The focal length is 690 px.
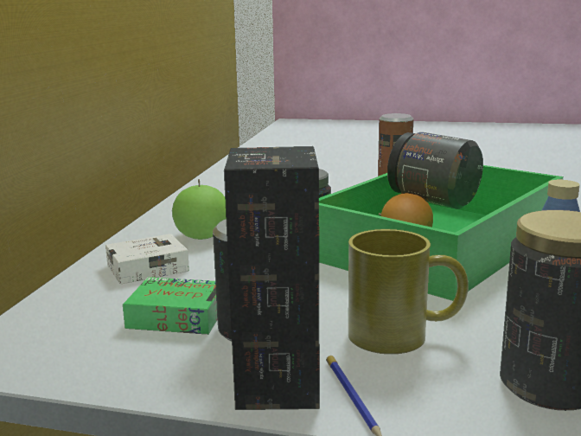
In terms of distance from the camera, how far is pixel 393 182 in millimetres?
916

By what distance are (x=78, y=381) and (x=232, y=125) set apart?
1316 millimetres

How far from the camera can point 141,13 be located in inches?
50.66

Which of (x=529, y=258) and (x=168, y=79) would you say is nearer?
(x=529, y=258)

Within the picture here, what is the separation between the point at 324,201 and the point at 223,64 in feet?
3.257

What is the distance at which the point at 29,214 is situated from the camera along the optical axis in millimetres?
974

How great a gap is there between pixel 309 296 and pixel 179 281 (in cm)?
25.1

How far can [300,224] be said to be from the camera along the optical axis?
20.03 inches

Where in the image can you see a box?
[172, 306]

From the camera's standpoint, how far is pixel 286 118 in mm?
1857

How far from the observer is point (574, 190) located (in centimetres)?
71.7

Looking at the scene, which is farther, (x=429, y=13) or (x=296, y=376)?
(x=429, y=13)

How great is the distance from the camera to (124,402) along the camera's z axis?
0.569 m

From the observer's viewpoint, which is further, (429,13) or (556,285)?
(429,13)

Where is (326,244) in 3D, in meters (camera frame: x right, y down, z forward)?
(0.044, 0.032, 0.846)

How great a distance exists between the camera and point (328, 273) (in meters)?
0.827

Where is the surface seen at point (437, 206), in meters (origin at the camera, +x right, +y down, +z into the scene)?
(0.225, -0.018, 1.068)

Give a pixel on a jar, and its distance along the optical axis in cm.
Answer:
(436, 168), 86.4 cm

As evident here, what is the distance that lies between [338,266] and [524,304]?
0.325m
